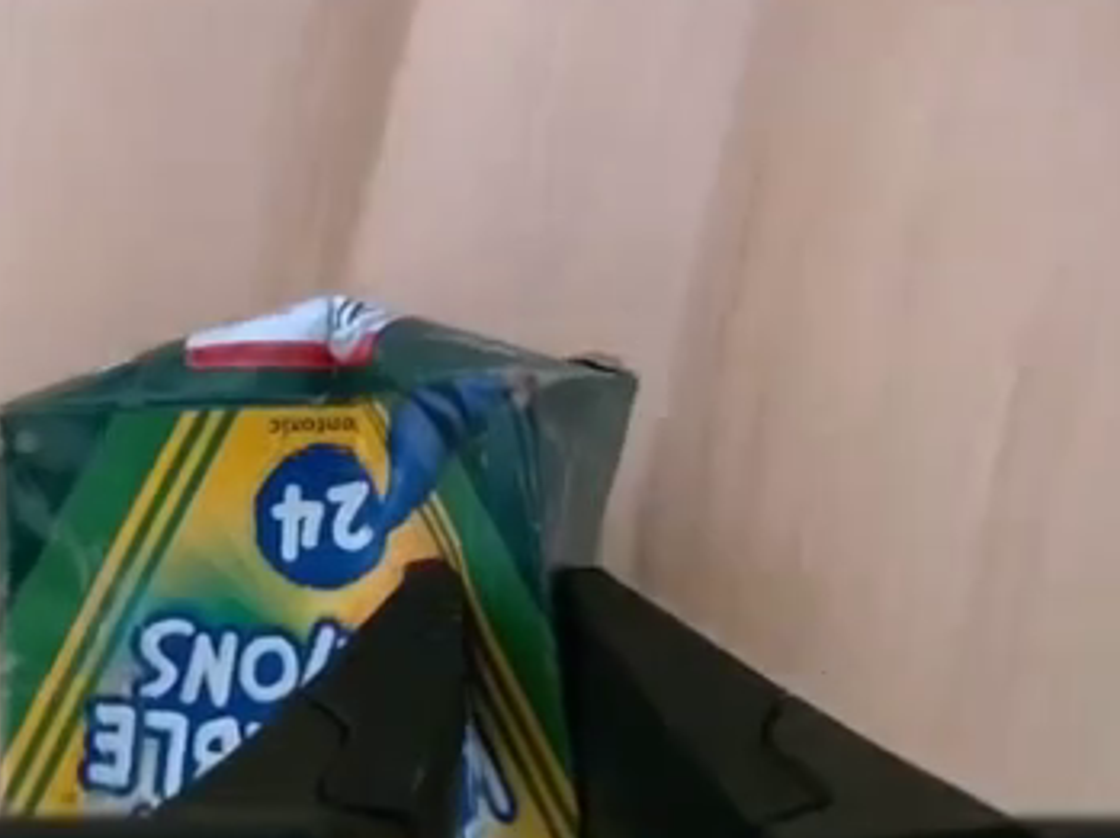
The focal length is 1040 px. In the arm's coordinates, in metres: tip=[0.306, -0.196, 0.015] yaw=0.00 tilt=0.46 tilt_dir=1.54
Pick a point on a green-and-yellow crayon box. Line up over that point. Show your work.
Green-and-yellow crayon box: pixel (300, 576)
Spot straight below the gripper: (515, 621)
Offset right in the picture ≈ -0.022 m
Offset up in the picture ≈ 0.005 m
Picture right, in the arm's axes = (cos(yaw), sin(yaw)) = (cos(0.00), sin(0.00)) = (1.000, 0.000)
Picture up, in the arm's axes = (-sin(yaw), cos(yaw)) = (0.000, 1.000)
Move = offset right × picture right + offset up × picture up = -0.022 × (1.000, 0.000) + 0.005 × (0.000, 1.000) = (-0.022, 0.005) m
New position = tip + move = (0.306, -0.196) + (-0.022, 0.005) = (0.284, -0.191) m
Length of the move = √((-0.022)² + 0.005²) = 0.023 m
Lined up before the move (within 0.02 m)? 0.023 ≥ 0.02, so no
